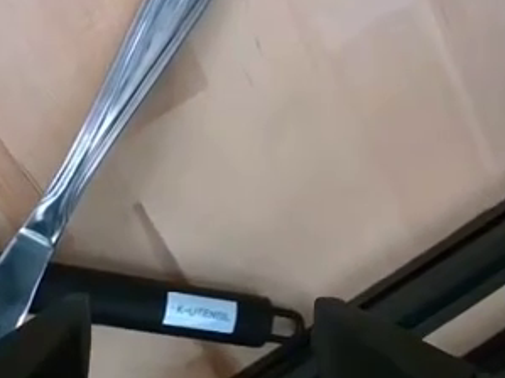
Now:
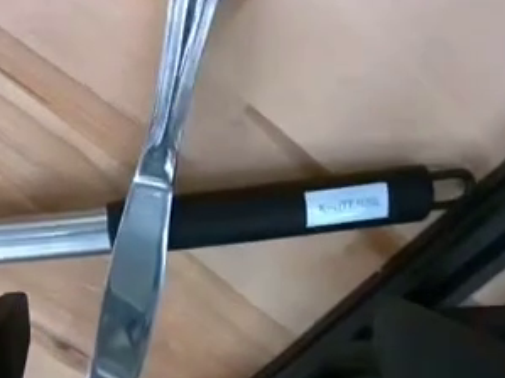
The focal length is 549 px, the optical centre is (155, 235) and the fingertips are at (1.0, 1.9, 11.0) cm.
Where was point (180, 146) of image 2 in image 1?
[68, 219]
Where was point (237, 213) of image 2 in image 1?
[103, 292]
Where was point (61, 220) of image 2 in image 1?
out of view
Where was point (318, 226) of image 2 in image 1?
[171, 326]
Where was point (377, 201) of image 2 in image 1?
[226, 317]
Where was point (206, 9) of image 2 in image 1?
[126, 111]
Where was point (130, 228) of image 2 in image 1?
[0, 276]
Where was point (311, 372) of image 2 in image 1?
out of view
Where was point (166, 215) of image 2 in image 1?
[39, 275]
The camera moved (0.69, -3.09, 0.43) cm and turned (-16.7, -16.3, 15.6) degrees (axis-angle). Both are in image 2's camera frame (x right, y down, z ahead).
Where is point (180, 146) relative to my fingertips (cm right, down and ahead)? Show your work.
Same point in image 1: (68, 219)
Lens distortion: small
Without the rotation = (68, 219) rotated by (16.7, 16.3, -15.6) degrees = (200, 58)
Shift in y = 58 − 146 = -88 px
Pixels from centre = 58 − 235 = -177 px
Depth = (focal length × move down − pixels from centre × move ahead) / shift = (549 × (-3.09) − (-177) × 0.43) / (-88) = (-1696.41 − (-76.11)) / (-88) = -1620.3 / (-88) = 18.4 cm
Right of the camera = (x − centre x) × depth / focal length = (180 − 155) × 18.4 / 549 = 0.8 cm
Down from the camera = (y − centre y) × depth / focal length = (146 − 235) × 18.4 / 549 = -3.0 cm
Offset = (right, down, depth) − fingertips = (0.8, -3.0, 18.4) − (1.0, 1.9, 11.0) = (-0.2, -4.9, 7.4) cm
Between the fingers? no
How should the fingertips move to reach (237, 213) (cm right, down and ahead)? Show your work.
Same point in image 1: (103, 292)
Lens distortion: small
Without the rotation = (103, 292) rotated by (16.7, 16.3, -15.6) degrees = (256, 121)
Shift in y = 121 − 213 = -92 px
Pixels from centre = 121 − 235 = -114 px
Depth = (focal length × move down − pixels from centre × move ahead) / shift = (549 × (-3.09) − (-114) × 0.43) / (-92) = (-1696.41 − (-49.02)) / (-92) = -1647.39 / (-92) = 17.9 cm
Right of the camera = (x − centre x) × depth / focal length = (237 − 155) × 17.9 / 549 = 2.7 cm
Down from the camera = (y − centre y) × depth / focal length = (213 − 235) × 17.9 / 549 = -0.7 cm
Offset = (right, down, depth) − fingertips = (2.7, -0.7, 17.9) − (1.0, 1.9, 11.0) = (1.7, -2.6, 6.9) cm
Between the fingers? no
